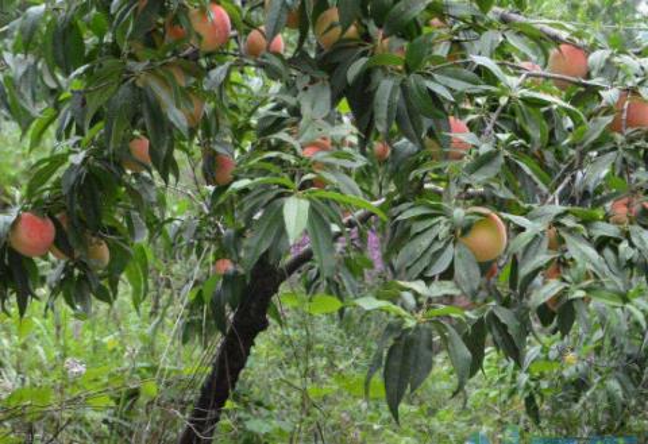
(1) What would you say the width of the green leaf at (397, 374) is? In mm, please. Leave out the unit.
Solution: 30
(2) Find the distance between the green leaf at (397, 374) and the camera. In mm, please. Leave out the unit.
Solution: 1667
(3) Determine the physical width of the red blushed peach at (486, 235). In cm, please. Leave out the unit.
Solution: 6.3
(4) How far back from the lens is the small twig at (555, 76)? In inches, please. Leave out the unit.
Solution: 75.5
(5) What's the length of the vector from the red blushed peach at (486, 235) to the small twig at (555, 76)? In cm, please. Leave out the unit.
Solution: 29.3
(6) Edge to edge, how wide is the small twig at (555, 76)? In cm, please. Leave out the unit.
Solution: 0.6
